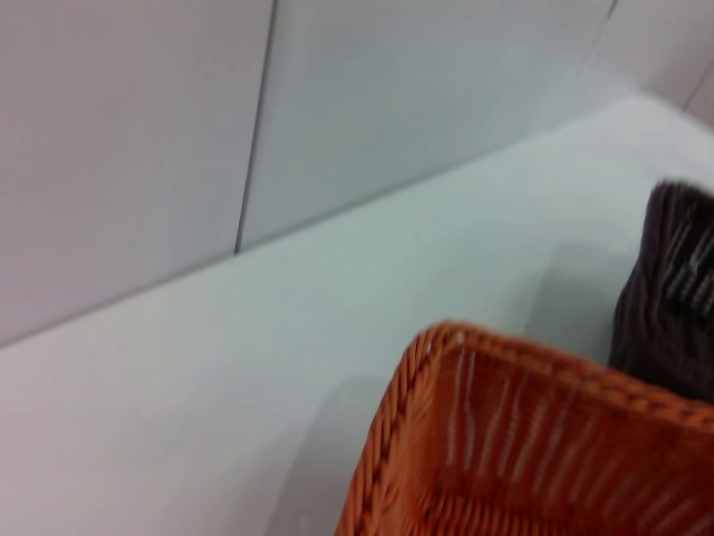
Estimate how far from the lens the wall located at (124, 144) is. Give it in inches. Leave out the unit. 14.1
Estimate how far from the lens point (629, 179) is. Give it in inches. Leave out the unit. 30.0
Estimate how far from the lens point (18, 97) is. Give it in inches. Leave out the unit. 11.9
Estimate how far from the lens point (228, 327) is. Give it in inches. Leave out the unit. 17.8
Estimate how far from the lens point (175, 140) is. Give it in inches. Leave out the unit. 15.1
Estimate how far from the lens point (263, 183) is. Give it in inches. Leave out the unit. 18.5
